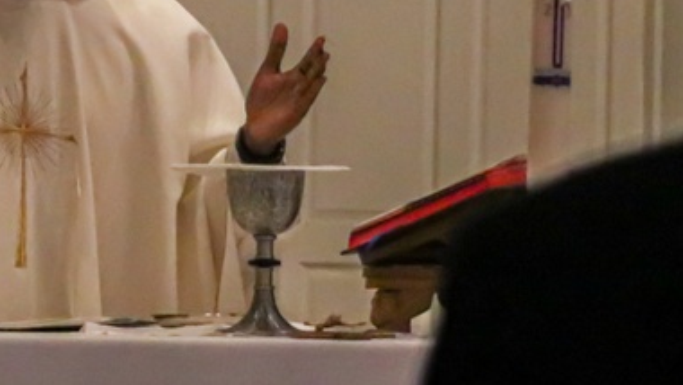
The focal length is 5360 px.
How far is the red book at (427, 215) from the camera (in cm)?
886.7
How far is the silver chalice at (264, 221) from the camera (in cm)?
889.1
